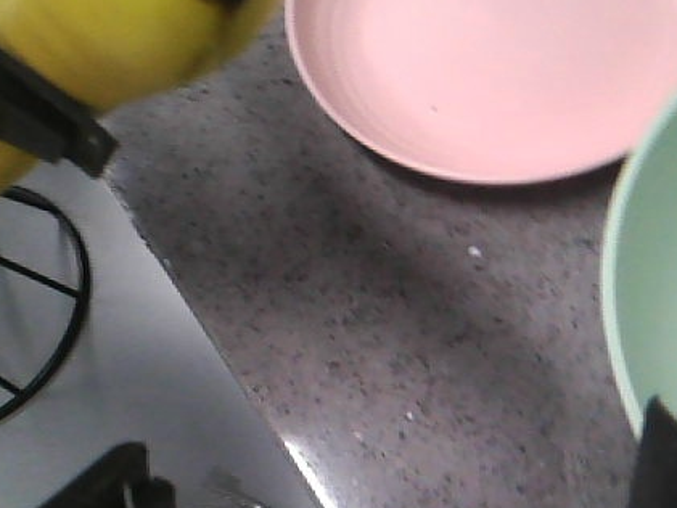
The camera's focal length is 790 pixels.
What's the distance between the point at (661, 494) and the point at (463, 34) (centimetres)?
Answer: Somewhere around 30.6 centimetres.
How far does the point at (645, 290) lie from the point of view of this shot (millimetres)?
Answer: The point at (645, 290) sits about 237 millimetres away.
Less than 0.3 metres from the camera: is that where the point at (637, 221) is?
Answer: yes
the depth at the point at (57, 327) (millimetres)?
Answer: Around 1369 millimetres.
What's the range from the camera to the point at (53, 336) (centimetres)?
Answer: Roughly 136.1 centimetres.
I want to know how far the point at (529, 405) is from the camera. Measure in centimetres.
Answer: Close to 29.7 centimetres.
